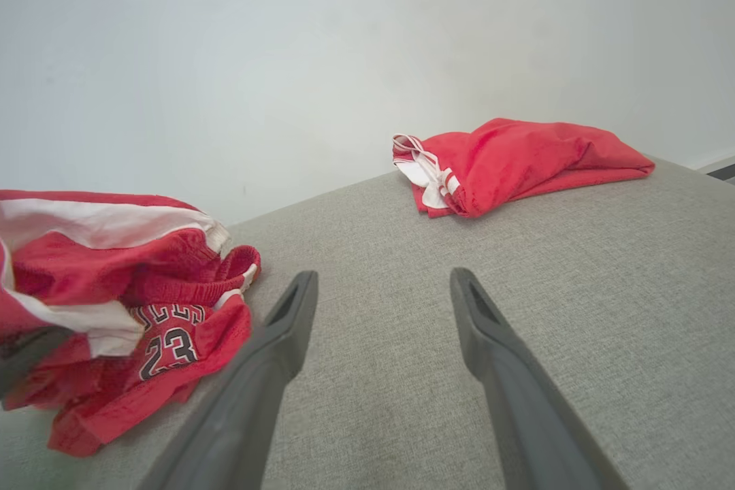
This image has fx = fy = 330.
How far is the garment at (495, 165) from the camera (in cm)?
29.6
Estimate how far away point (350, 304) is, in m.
0.231
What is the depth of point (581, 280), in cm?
20.4
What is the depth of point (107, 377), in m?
0.192
